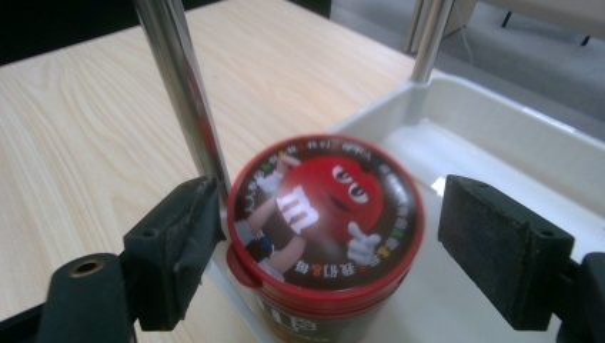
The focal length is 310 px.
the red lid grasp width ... 60 mm
